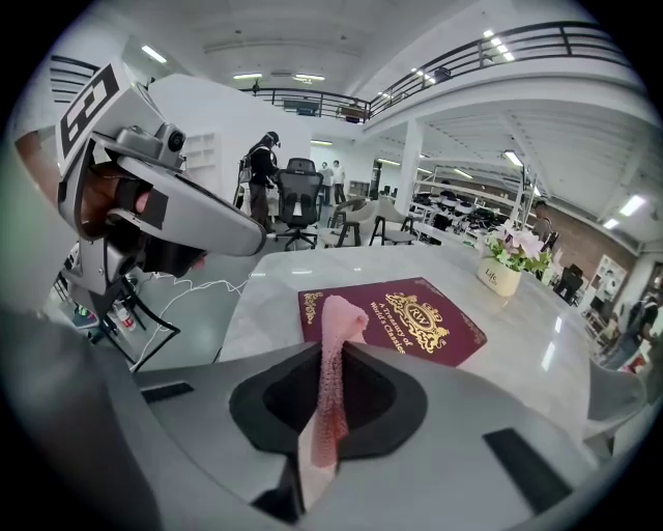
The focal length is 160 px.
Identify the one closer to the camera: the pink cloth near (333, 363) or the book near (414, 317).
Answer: The pink cloth
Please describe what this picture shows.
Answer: A gripper holds a soft pink item near a white table bearing a dark red book and a pot of flowers, with chairs and people in a large, bright workspace behind.
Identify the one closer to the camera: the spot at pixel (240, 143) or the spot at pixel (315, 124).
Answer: The spot at pixel (240, 143)
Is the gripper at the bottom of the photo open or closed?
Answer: The gripper appears to be closed on a soft pink item.
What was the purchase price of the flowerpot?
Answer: The photo cannot show its price.
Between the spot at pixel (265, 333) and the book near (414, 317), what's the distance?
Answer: 198 millimeters
